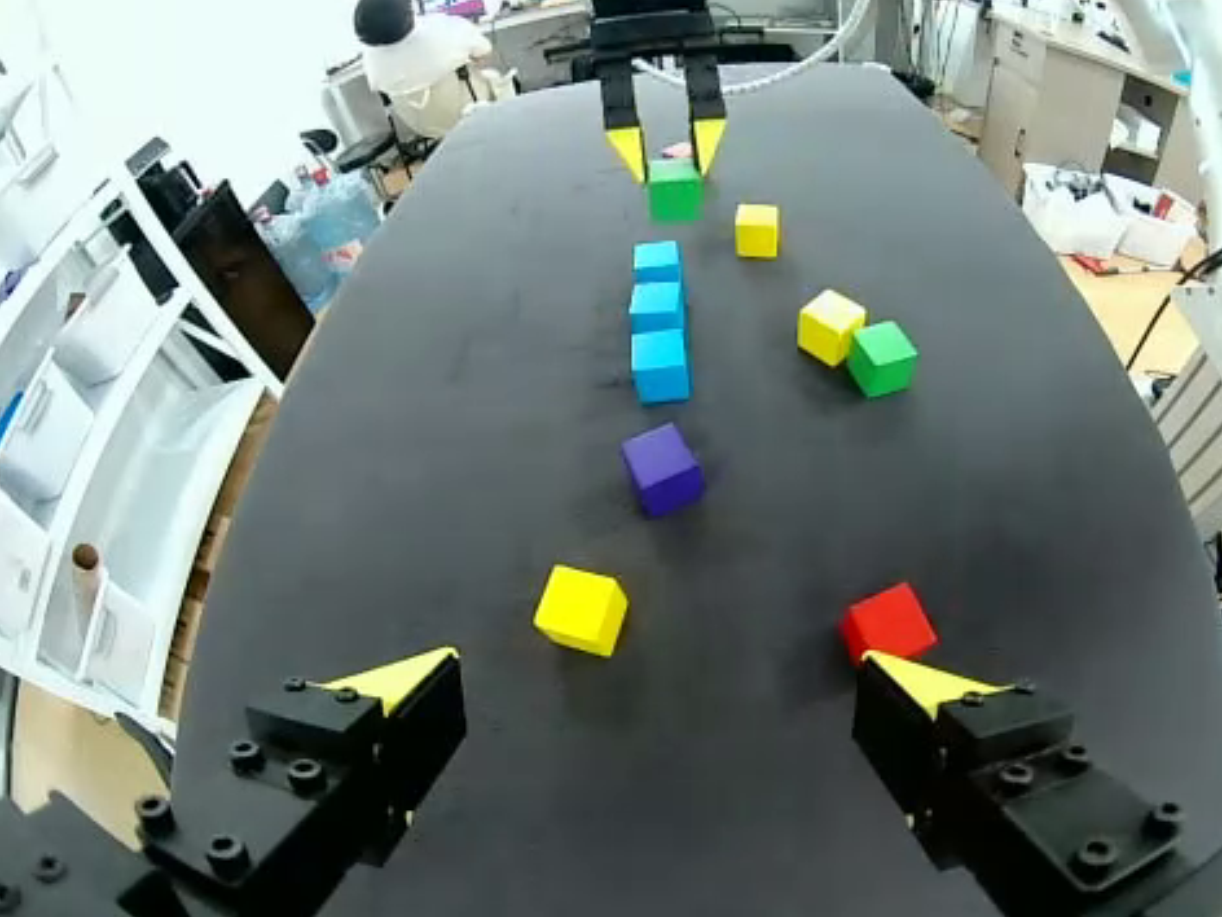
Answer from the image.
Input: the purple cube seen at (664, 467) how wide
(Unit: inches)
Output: 1.2 in.
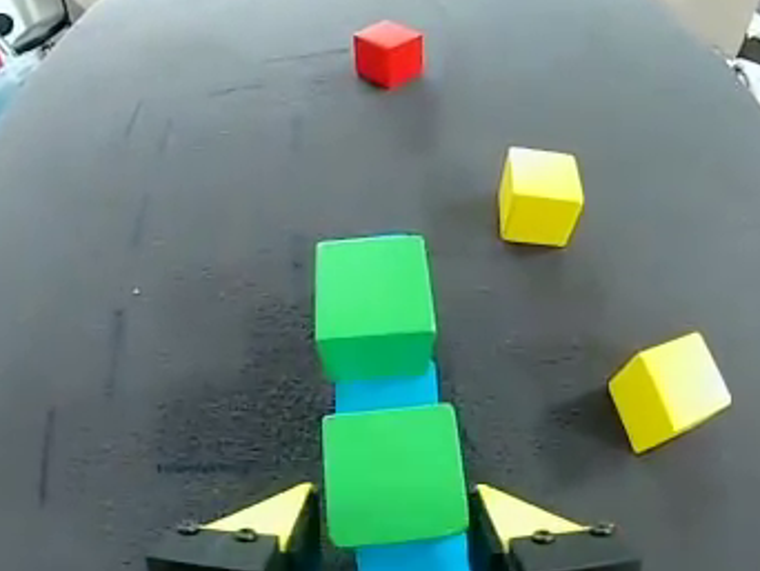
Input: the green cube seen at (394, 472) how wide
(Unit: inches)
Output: 1.2 in.
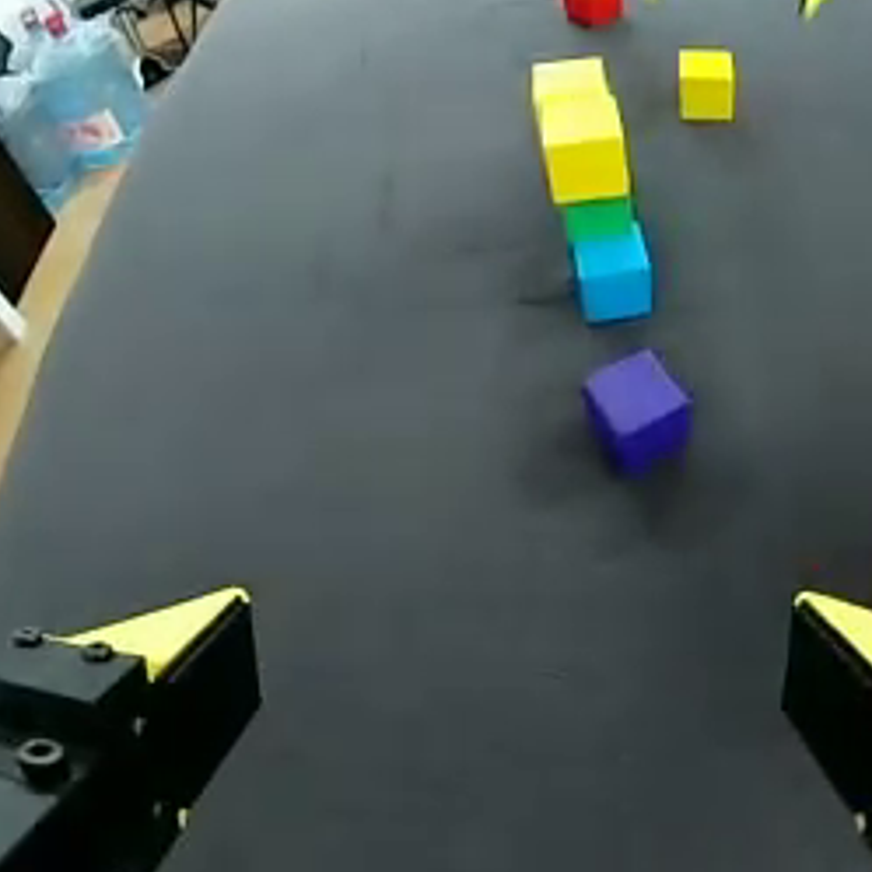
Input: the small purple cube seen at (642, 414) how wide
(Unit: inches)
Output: 1.4 in.
